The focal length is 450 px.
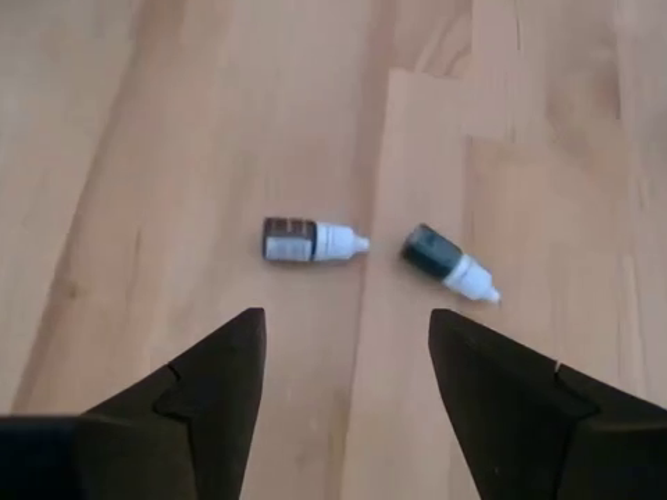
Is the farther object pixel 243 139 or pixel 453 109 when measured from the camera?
pixel 453 109

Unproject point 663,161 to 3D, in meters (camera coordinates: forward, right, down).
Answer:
(0.273, 0.193, -0.052)

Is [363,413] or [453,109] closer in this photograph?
[363,413]

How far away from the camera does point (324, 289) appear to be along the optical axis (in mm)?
215

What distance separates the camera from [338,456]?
195 millimetres

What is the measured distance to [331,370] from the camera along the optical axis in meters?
0.205

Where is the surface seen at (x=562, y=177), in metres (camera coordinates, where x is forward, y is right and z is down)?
(0.258, 0.127, -0.041)

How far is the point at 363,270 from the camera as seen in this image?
222 millimetres

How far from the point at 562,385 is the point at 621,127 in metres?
0.266

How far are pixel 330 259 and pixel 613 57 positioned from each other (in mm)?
229

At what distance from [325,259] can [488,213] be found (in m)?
0.093

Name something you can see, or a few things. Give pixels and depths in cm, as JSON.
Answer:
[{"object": "white cap", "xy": [470, 279], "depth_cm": 21.4}]

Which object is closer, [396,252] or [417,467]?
[417,467]

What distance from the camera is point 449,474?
201mm

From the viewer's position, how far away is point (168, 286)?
203 millimetres

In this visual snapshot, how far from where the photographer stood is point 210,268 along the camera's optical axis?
0.208m

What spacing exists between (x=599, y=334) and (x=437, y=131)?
13.5cm

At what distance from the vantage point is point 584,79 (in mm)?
281
